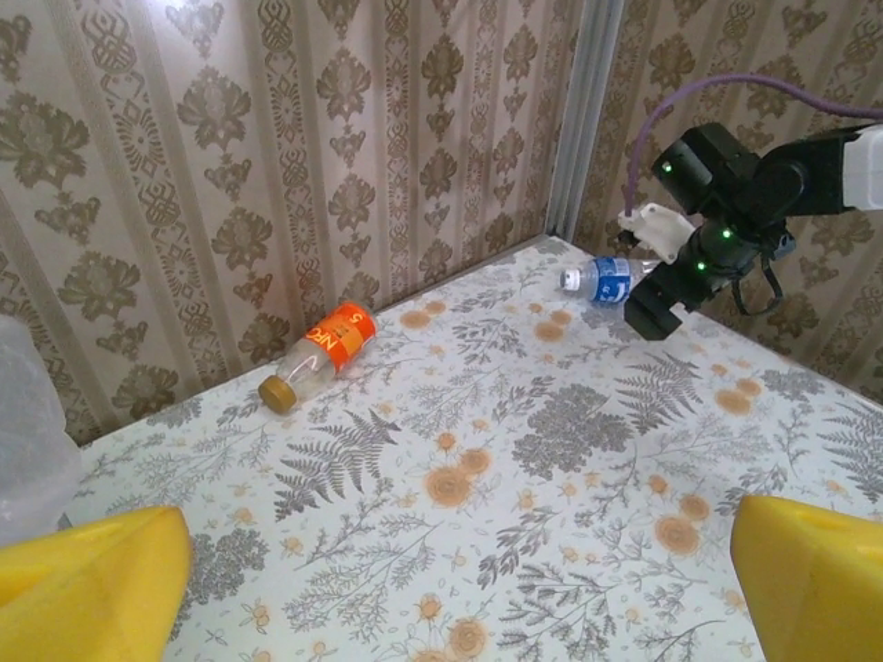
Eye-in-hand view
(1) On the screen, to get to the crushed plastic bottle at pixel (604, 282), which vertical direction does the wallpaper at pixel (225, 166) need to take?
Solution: Down.
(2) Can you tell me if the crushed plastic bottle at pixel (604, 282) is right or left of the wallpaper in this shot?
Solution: Right.
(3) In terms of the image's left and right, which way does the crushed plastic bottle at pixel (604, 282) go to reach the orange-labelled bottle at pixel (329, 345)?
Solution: Left.
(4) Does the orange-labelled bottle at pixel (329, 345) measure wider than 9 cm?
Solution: No.
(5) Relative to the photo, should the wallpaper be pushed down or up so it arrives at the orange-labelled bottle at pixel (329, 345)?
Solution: Down.
